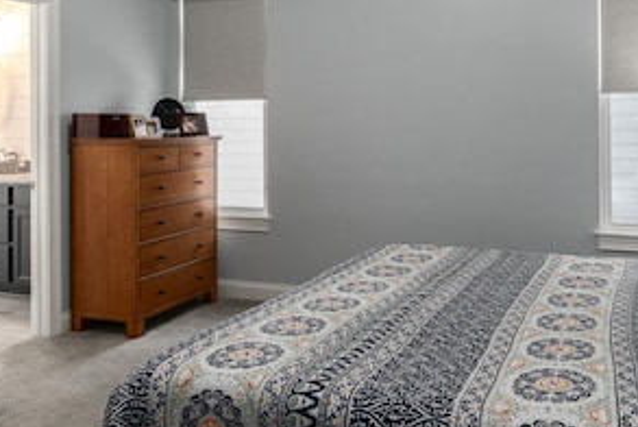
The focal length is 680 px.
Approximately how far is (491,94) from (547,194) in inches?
27.6

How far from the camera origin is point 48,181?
4245mm

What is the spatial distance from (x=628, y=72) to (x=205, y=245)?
294cm

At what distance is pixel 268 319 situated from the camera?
2.20 metres

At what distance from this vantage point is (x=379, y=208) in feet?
14.7

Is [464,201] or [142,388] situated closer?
[142,388]

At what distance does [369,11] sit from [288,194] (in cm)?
135

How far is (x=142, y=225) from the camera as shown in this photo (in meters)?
4.22

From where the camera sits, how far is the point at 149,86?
192 inches

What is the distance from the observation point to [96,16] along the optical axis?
4.40m

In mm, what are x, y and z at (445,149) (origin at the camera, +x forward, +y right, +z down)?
(4250, 807, -412)

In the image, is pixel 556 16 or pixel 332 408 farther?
pixel 556 16

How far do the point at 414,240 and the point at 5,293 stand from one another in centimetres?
315

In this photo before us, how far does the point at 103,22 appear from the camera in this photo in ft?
14.6

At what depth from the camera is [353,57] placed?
4.42 m

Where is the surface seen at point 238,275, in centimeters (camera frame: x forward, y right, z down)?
(502, -54, 41)

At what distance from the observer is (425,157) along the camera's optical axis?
4313 mm

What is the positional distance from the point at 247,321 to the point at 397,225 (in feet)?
7.79

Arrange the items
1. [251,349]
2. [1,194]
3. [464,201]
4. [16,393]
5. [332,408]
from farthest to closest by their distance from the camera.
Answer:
[1,194], [464,201], [16,393], [251,349], [332,408]

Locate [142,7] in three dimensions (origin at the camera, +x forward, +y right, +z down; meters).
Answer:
(4.76, -1.21, -1.44)

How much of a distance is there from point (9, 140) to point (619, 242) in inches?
197

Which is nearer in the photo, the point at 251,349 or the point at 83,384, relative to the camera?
the point at 251,349

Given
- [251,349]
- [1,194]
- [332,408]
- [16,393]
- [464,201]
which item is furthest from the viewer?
[1,194]
